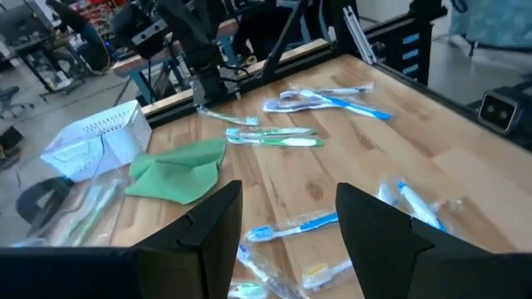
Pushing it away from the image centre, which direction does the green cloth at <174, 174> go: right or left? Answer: left
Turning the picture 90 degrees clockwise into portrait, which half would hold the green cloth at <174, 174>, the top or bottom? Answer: top
